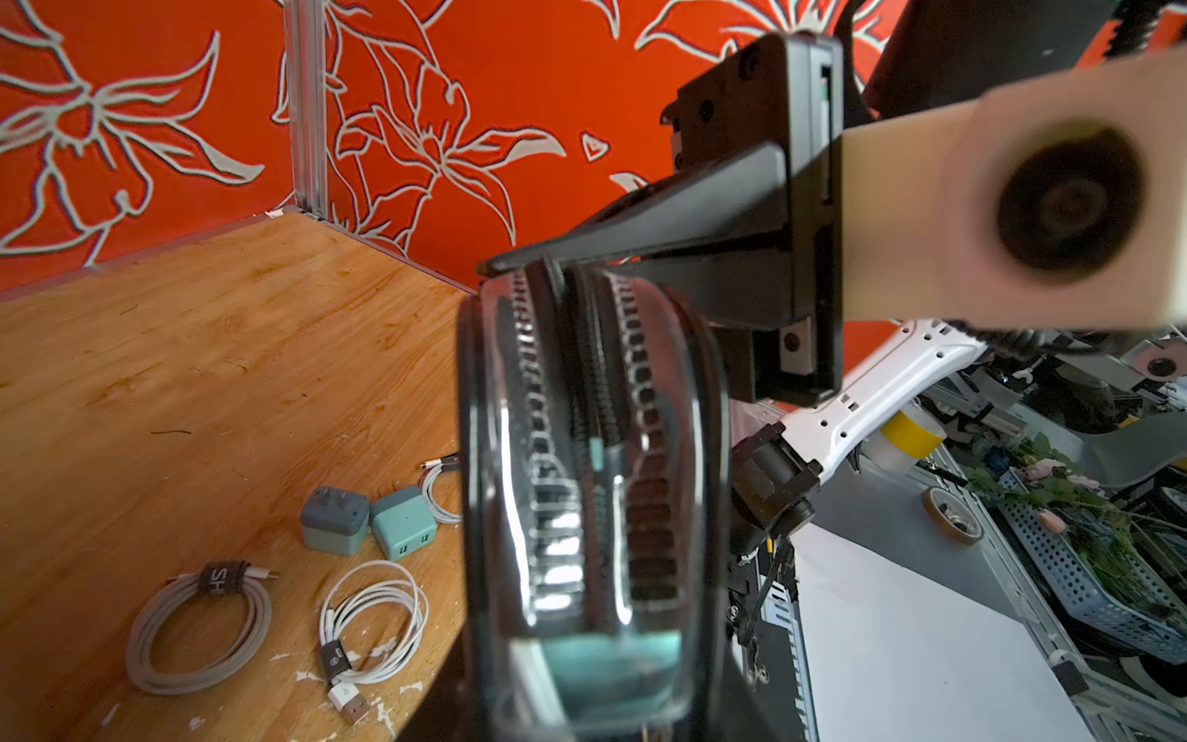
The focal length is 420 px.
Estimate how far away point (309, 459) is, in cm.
38.4
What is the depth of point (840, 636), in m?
0.446
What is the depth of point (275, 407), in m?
0.409
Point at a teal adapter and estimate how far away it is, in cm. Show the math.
Location: (402, 521)
Edges: (388, 495), (416, 549)
Apparent size = √((416 - 388)² + (549 - 495)²) = 61 px
Physical size ≈ 4.9 cm
Depth = focal length · physical size / apparent size = 420 · 4.9 / 61 = 33.7 cm
